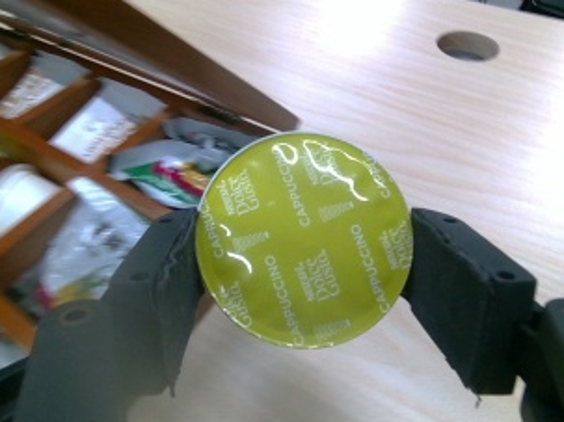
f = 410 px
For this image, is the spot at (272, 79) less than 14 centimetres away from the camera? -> Nope
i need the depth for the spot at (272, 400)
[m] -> Maybe 0.169 metres.
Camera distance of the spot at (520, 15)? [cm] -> About 36.7 centimetres.
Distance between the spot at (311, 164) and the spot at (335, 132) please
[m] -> The distance is about 0.189 metres.
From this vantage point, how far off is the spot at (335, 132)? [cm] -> I'd say 27.1 centimetres.
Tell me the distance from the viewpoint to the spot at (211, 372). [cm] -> About 17.6 centimetres.
